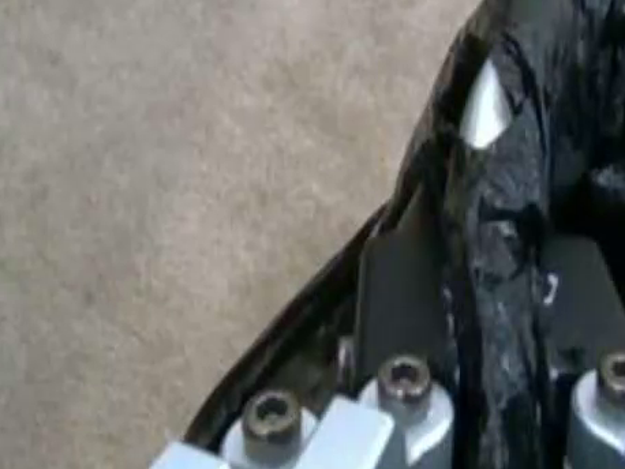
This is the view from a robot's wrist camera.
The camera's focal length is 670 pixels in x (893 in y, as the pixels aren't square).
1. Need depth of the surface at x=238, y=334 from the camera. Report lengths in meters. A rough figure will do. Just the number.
0.45
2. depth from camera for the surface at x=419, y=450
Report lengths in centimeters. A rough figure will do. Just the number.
9
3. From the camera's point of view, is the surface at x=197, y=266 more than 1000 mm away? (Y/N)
N
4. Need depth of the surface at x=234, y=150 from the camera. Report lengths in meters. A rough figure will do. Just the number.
0.54
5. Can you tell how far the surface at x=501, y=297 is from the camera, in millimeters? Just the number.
97
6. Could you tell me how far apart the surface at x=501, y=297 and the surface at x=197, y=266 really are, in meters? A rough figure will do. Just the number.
0.39
